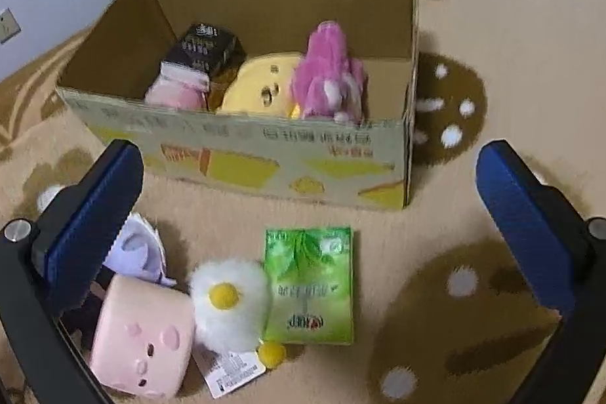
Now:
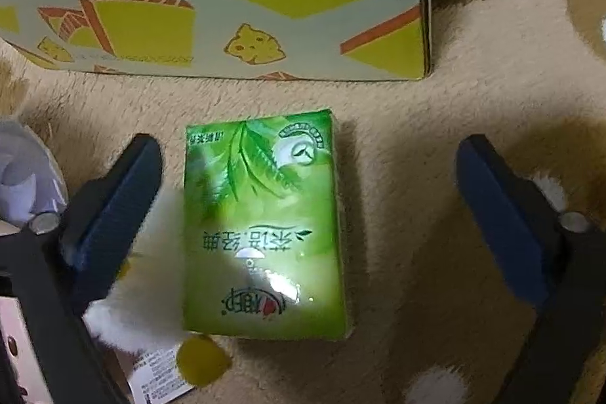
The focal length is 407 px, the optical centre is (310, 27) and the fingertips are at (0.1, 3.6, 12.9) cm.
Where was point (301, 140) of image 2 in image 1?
[335, 240]
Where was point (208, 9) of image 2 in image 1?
[288, 168]
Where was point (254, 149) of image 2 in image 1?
[310, 244]
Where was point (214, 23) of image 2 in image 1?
[289, 174]
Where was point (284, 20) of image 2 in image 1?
[331, 178]
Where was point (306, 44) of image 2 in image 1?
[339, 189]
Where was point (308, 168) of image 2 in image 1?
[338, 255]
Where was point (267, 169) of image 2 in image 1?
[316, 255]
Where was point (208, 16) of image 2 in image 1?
[286, 171]
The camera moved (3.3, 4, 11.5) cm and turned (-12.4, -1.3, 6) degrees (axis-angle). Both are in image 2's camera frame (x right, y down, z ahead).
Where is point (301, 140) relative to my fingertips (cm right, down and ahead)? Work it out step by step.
In image 1: (335, 240)
Lens distortion: too large to triangulate
Estimated depth ~ 12.5 cm
Right of the camera = (x - centre x) * depth / focal length = (301 - 310) * 12.5 / 407 = -0.3 cm
Down from the camera = (y - centre y) * depth / focal length = (140 - 27) * 12.5 / 407 = 3.5 cm
From the fingertips = (right, down, depth) - fingertips = (-0.3, 3.5, 12.5) - (0.1, 3.6, 12.9) = (-0.4, -0.1, -0.4) cm
Is that point where the fingertips would close? yes
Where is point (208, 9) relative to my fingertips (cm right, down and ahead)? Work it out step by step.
In image 1: (288, 168)
Lens distortion: small
With the camera's turn undone = (288, 168) rotated by (12.4, 1.3, -6) degrees = (308, 76)
Disparity in x = 308 - 208 = 100 px
Pixels from centre = 308 - 310 = -2 px
Depth = (focal length * move right - pixels from centre * move ahead) / disparity = (407 * 3.3 - (-2) * 11.5) / 100 = (1343.1 - (-23)) / 100 = 1366.1 / 100 = 13.7 cm
Right of the camera = (x - centre x) * depth / focal length = (208 - 310) * 13.7 / 407 = -3.4 cm
Down from the camera = (y - centre y) * depth / focal length = (9 - 27) * 13.7 / 407 = -0.6 cm
From the fingertips = (right, down, depth) - fingertips = (-3.4, -0.6, 13.7) - (0.1, 3.6, 12.9) = (-3.5, -4.2, 0.8) cm
Is that point where the fingertips would close? no
